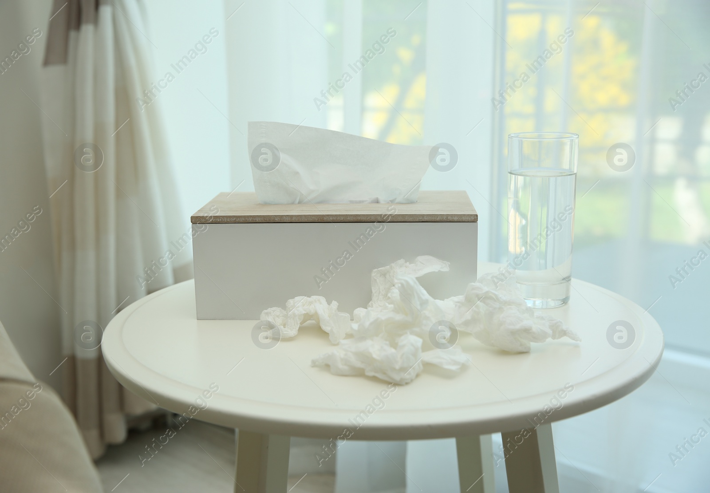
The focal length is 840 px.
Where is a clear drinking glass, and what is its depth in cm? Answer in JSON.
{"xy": [542, 214], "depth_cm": 75.8}
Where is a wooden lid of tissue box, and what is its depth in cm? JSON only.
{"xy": [337, 211], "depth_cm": 75.6}
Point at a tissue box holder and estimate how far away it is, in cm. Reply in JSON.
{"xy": [323, 250], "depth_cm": 75.7}
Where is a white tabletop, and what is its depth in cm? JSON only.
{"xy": [332, 400], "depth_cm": 61.6}
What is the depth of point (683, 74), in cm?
89.2
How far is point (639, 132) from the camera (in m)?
0.928
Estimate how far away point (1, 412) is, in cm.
55.2
